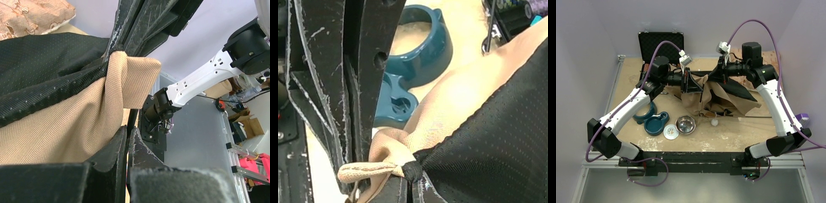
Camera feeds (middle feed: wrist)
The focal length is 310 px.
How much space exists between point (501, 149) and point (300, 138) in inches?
19.73

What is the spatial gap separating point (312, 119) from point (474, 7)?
54.2cm

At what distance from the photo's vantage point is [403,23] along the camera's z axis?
663 mm

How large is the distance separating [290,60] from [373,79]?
1.94 inches

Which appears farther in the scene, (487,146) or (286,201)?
(286,201)

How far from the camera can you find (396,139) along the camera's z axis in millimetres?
139

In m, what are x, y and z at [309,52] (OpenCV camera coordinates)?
(-0.047, -0.022, 0.143)

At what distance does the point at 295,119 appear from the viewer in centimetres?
60.8

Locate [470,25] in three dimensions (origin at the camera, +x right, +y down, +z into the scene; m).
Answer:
(0.117, -0.152, 0.637)

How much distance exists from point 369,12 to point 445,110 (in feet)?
0.205

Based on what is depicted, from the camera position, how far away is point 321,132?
0.191 metres

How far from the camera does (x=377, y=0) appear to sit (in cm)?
14.0

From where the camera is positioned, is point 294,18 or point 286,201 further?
point 286,201

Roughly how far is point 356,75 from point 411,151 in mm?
51

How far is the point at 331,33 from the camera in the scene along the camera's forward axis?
0.466ft

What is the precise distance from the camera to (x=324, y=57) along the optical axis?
14.7 centimetres

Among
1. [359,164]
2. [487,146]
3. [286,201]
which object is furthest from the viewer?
[286,201]

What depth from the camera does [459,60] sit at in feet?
1.979

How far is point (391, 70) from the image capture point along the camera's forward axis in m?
0.571

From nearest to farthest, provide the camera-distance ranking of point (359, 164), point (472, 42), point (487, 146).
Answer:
point (359, 164) < point (487, 146) < point (472, 42)

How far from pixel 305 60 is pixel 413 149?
82 mm

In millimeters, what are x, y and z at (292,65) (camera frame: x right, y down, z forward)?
(-69, -20, 177)

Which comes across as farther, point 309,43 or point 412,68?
point 412,68
